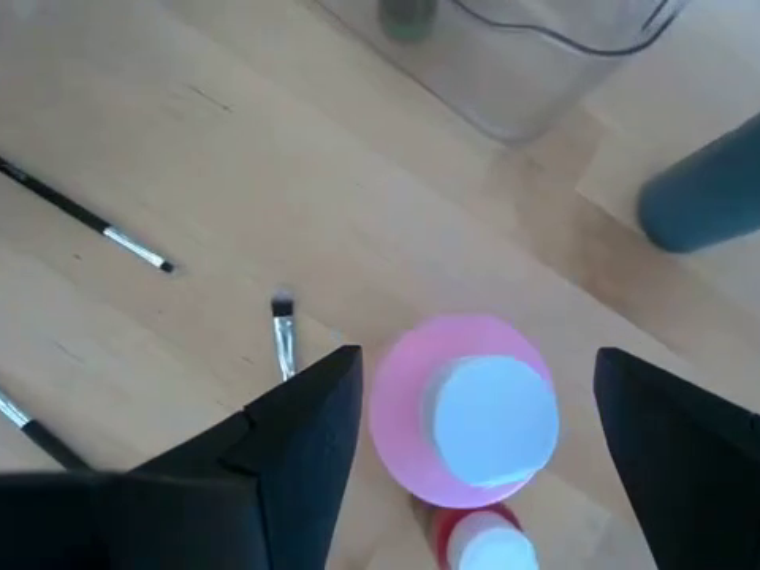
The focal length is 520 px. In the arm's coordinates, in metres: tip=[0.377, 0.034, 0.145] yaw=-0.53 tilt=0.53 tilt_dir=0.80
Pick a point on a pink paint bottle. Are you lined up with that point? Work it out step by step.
Pink paint bottle: at (471, 409)
Where the gripper would land: (486, 368)
Offset right in the picture ≈ -0.004 m
Offset up in the picture ≈ -0.008 m
Picture right, in the arm's axes = (cos(yaw), sin(yaw)) = (cos(-0.53), sin(-0.53)) = (0.863, -0.506)
Picture up, in the arm's axes = (-sin(yaw), cos(yaw)) = (0.506, 0.863)
Move = offset right × picture right + offset up × picture up = -0.004 × (0.863, -0.506) + (-0.008) × (0.506, 0.863) = (-0.008, -0.005) m
New position = tip + move = (0.377, 0.034) + (-0.008, -0.005) = (0.369, 0.029) m
Length of the move = √((-0.008)² + (-0.005)²) = 0.009 m
Lined up (within 0.02 m)? 0.009 < 0.02, so yes
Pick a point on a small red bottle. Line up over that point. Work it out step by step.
Small red bottle: at (480, 545)
Where the gripper would land: (486, 368)
Offset right in the picture ≈ 0.011 m
Offset up in the picture ≈ -0.056 m
Picture right, in the arm's axes = (cos(yaw), sin(yaw)) = (cos(-0.53), sin(-0.53)) = (0.863, -0.506)
Picture up, in the arm's axes = (-sin(yaw), cos(yaw)) = (0.506, 0.863)
Move = offset right × picture right + offset up × picture up = 0.011 × (0.863, -0.506) + (-0.056) × (0.506, 0.863) = (-0.019, -0.054) m
New position = tip + move = (0.377, 0.034) + (-0.019, -0.054) = (0.358, -0.020) m
Length of the move = √((-0.019)² + (-0.054)²) = 0.057 m
Lined up before moving (within 0.02 m)? 0.057 ≥ 0.02, so no
